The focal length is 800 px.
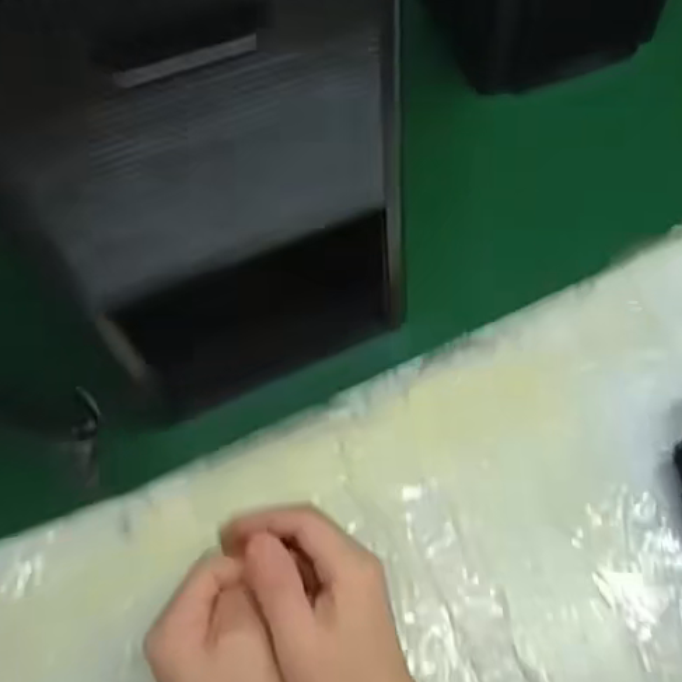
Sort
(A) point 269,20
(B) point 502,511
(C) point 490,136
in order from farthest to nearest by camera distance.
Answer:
(C) point 490,136, (B) point 502,511, (A) point 269,20

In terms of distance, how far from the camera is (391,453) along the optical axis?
0.546 meters

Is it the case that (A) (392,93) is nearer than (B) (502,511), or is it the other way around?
(A) (392,93)

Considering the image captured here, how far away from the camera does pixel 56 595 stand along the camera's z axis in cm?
52.4

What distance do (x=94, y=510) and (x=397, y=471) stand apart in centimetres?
19.0

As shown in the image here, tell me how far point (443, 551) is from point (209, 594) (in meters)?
0.149

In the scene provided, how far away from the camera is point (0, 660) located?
1.680ft

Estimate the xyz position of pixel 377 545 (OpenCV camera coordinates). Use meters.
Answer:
(0.027, 0.127, 0.522)

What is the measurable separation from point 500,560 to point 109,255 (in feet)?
0.972

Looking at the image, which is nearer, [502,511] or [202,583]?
[202,583]

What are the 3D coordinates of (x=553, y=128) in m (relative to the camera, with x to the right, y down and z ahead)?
(0.202, -0.202, 0.723)

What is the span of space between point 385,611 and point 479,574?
0.081 metres

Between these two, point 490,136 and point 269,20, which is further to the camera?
point 490,136

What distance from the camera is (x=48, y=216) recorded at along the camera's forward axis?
0.378m

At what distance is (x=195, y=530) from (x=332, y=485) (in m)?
0.088

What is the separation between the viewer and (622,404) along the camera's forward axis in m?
0.540

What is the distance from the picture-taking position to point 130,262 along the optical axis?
43.3 centimetres

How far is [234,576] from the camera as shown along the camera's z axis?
45.7 centimetres

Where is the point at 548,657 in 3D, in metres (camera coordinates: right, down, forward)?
(0.128, 0.190, 0.487)

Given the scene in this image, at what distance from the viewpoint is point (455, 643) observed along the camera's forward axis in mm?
496

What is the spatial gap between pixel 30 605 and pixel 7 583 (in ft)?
0.064

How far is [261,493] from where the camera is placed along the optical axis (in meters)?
0.547

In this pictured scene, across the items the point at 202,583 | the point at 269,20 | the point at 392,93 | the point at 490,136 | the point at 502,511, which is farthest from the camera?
the point at 490,136
